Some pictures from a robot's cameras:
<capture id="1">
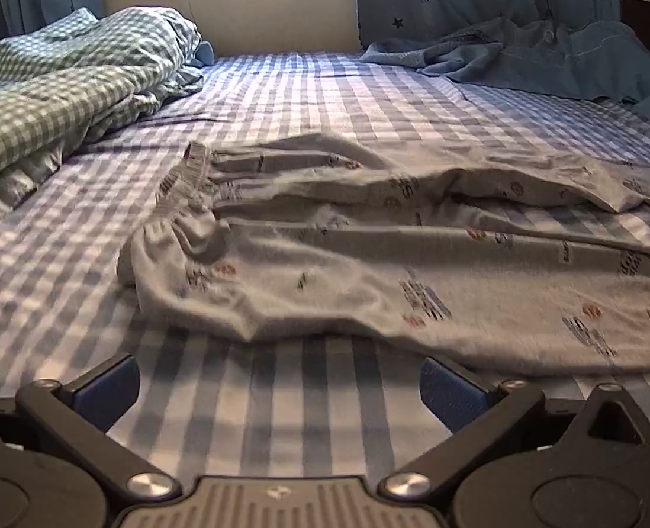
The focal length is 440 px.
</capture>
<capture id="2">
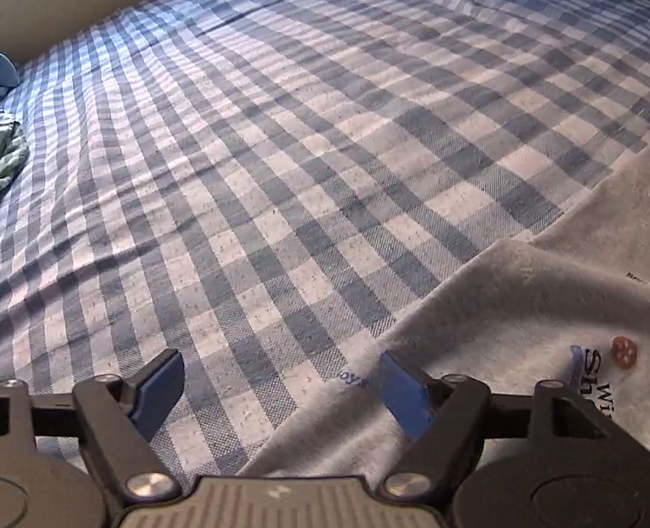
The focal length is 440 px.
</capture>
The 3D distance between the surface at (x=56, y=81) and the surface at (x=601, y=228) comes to 0.680m.
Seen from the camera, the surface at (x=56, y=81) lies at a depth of 0.521m.
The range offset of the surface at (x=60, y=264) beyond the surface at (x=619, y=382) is 0.101m.
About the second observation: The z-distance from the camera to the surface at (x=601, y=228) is 0.218m.
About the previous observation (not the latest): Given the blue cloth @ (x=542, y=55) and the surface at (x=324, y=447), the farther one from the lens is the blue cloth @ (x=542, y=55).
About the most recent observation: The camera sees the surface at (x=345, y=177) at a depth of 0.275m.
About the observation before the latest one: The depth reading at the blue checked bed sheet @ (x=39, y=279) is 0.315m.
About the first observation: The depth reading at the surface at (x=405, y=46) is 1.184m.
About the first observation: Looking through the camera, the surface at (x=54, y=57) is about 0.662m away.
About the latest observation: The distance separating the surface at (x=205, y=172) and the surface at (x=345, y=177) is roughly 0.103m.
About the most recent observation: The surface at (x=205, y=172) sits 0.303m from the camera.
